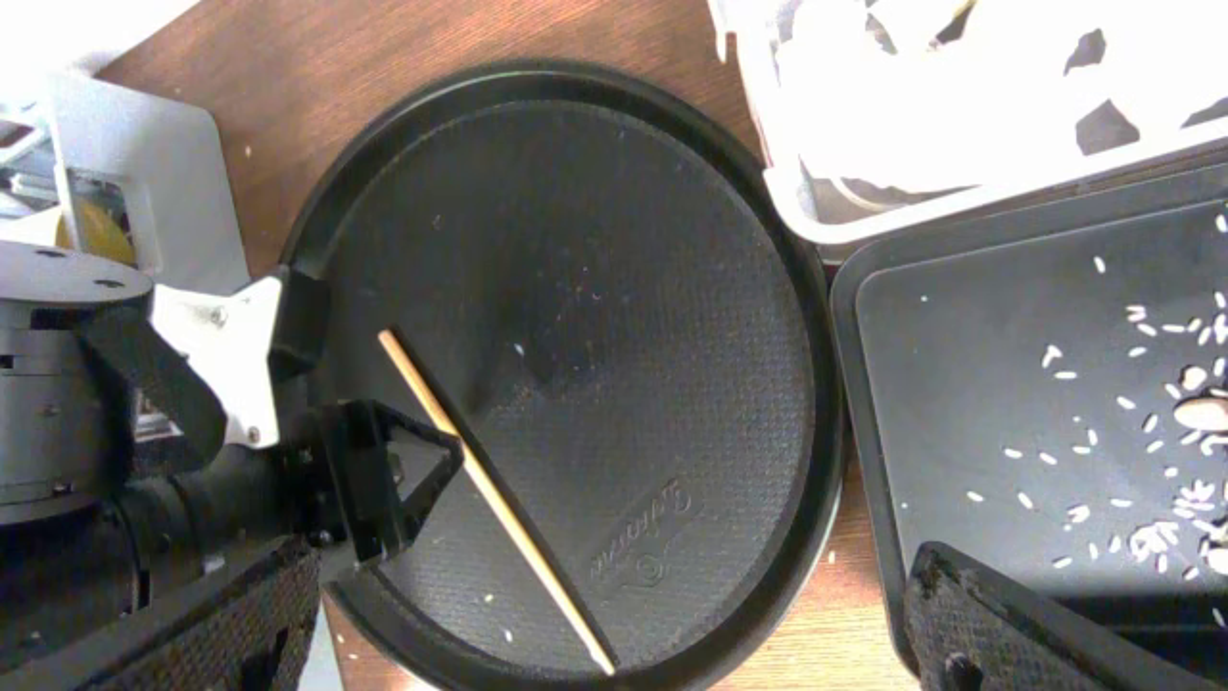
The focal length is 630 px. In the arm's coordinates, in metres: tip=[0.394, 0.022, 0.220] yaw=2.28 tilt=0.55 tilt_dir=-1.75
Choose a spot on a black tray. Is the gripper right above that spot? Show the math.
Black tray: at (956, 296)
Going straight down, the gripper lands at: (778, 413)
Error right in the image ≈ 0.076 m
Error up in the image ≈ 0.055 m
Image right, in the arm's axes = (cos(yaw), sin(yaw)) = (cos(2.28), sin(2.28)) = (-0.651, 0.759)
Image up, in the arm's axes = (-sin(yaw), cos(yaw)) = (-0.759, -0.651)
Move = error right * image right + error up * image up = 0.076 * (-0.651, 0.759) + 0.055 * (-0.759, -0.651) = (-0.091, 0.022) m
Target = tip + move = (0.394, 0.022) + (-0.091, 0.022) = (0.303, 0.044) m
Length of the move = sqrt((-0.091)^2 + 0.022^2) = 0.094 m
Lined up (within 0.02 m)? 0.094 >= 0.02, so no
